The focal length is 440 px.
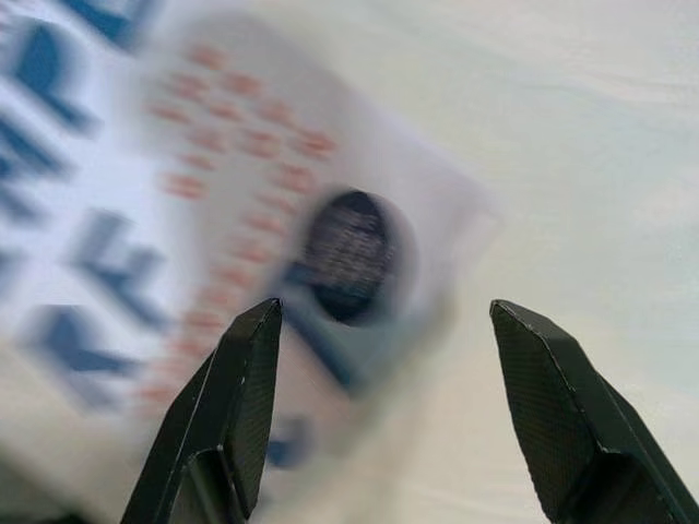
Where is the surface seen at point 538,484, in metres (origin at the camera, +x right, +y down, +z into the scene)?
(0.036, 0.043, 0.083)

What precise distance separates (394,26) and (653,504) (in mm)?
168

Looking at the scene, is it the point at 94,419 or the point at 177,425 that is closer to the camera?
the point at 177,425

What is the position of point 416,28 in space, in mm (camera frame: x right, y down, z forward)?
(26, -89, 172)

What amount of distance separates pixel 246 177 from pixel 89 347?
8.1 centimetres

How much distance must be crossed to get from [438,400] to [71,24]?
0.644 feet

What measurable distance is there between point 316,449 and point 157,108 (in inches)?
5.38

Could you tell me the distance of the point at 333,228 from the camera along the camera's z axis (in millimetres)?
155

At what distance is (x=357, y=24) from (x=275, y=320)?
0.126 m

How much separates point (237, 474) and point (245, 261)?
0.092 metres

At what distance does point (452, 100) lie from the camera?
166 mm

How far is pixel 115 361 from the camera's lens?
0.152 meters

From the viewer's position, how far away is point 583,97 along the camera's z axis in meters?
0.169

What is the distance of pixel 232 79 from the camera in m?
0.168

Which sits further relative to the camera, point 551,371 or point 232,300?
point 232,300

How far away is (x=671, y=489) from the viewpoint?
2.43 inches

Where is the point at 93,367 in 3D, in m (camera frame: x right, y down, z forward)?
(-0.089, 0.038, 0.152)

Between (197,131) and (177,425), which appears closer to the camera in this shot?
(177,425)

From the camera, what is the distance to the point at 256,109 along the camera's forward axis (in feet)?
0.545

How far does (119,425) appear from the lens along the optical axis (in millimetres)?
149

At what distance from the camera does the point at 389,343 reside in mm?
148
